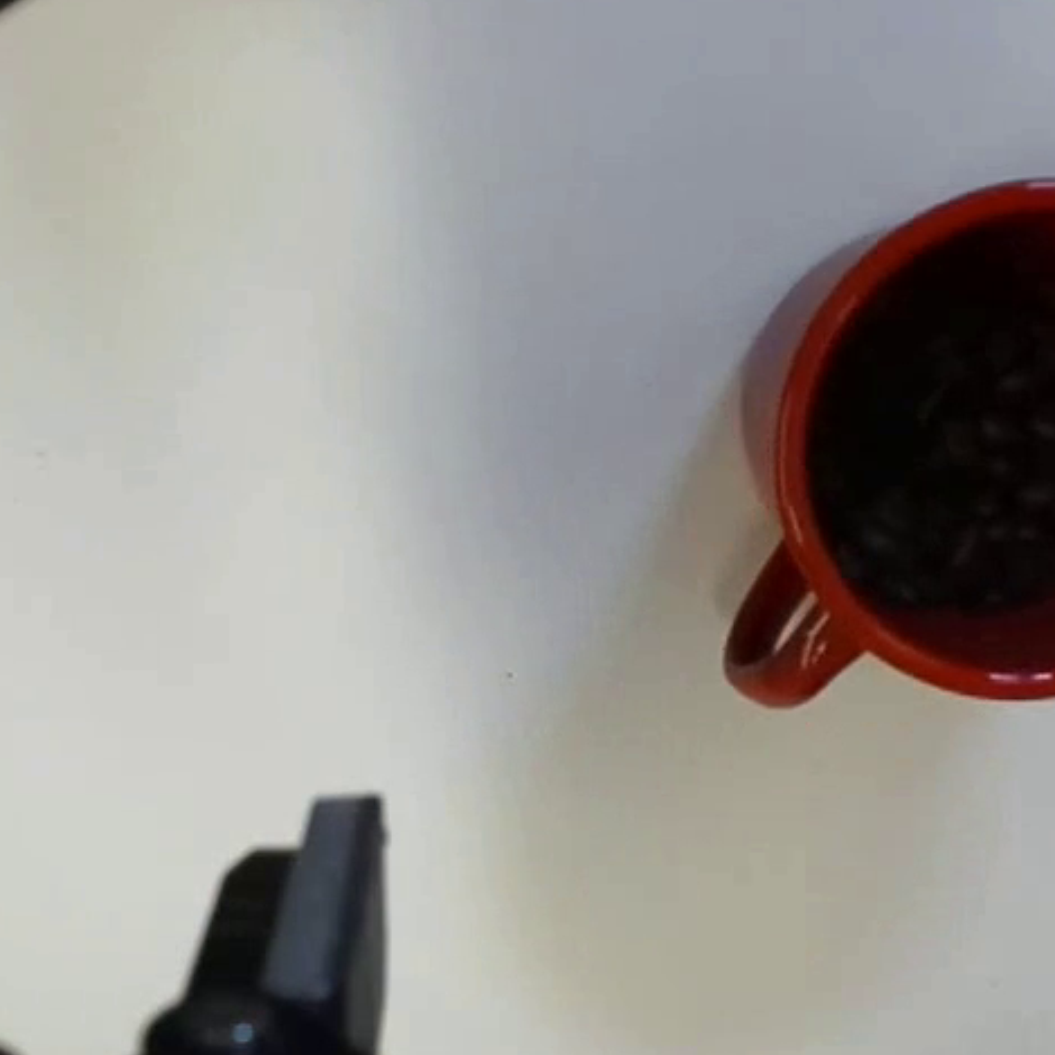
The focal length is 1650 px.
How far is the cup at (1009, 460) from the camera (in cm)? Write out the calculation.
Physical size ≈ 9.1 cm
Edge pixels: (1004, 185), (1014, 698)
Size in the image = sqrt((1014 - 1004)^2 + (698 - 185)^2) = 513 px
Distance from the camera = focal length * physical size / size in the image = 1650 * 9.1 / 513 = 29.3 cm
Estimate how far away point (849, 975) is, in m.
0.411
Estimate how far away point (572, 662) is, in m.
0.389
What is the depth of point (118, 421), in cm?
37.3
